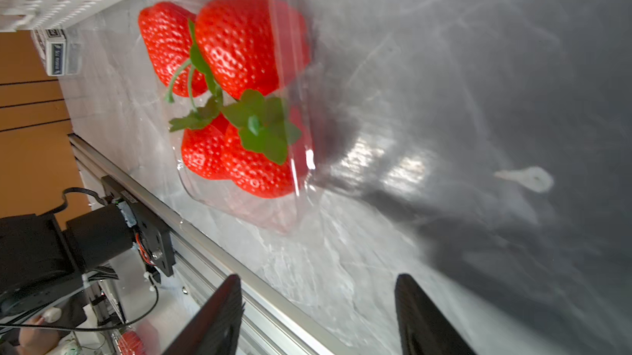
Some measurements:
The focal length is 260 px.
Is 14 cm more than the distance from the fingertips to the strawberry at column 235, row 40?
yes
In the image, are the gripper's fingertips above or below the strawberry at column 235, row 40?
below
